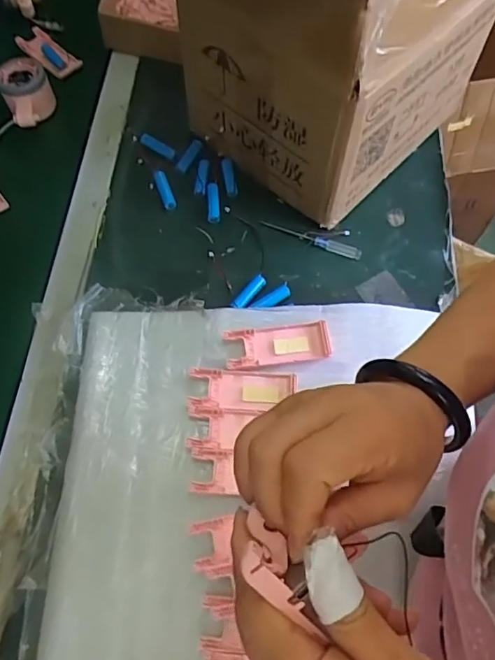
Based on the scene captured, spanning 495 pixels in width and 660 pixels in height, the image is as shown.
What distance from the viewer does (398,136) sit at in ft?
1.813

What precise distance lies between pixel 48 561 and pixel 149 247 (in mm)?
329

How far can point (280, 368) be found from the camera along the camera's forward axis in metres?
0.502

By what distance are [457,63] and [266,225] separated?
0.858 ft

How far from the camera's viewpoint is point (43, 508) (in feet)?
1.493

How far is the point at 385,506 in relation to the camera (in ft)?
0.774

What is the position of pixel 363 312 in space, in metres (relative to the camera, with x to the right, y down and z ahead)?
(0.121, -0.018, 0.532)

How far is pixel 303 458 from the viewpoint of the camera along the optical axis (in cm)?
21.5

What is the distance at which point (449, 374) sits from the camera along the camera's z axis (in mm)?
304

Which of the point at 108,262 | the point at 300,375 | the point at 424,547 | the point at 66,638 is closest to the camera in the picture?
the point at 424,547

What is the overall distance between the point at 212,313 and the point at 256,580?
13.18 inches

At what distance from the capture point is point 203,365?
0.499 meters

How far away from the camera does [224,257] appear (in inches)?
22.60

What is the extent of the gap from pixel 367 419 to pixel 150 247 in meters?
0.412

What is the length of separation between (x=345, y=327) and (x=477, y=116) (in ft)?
2.484

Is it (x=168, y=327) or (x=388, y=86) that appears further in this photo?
(x=168, y=327)

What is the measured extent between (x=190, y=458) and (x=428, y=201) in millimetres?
402

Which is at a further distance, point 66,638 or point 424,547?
point 66,638

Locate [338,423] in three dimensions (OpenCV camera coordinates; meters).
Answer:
(0.040, 0.041, 0.224)

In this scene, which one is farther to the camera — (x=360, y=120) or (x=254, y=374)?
(x=254, y=374)

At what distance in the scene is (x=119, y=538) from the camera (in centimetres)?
44.8

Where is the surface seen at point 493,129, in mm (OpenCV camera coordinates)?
(517, -421, 1076)

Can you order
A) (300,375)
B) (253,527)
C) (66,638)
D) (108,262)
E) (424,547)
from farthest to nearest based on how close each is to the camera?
(108,262), (300,375), (66,638), (424,547), (253,527)
